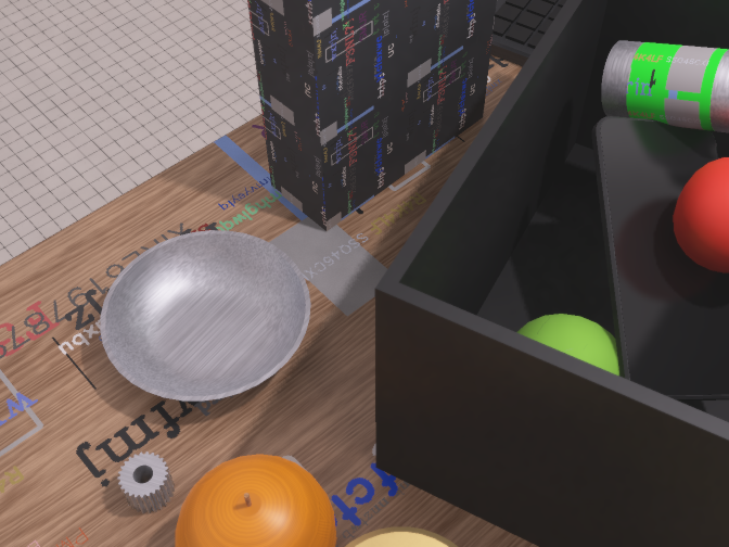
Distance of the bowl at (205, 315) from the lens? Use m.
0.607
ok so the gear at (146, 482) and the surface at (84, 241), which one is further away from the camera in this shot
surface at (84, 241)
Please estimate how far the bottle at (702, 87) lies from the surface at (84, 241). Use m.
0.400
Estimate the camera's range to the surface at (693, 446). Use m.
0.380
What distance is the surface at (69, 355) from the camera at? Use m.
0.595
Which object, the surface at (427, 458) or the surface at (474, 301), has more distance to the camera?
surface at (474, 301)
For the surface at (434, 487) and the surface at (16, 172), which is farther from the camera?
surface at (16, 172)
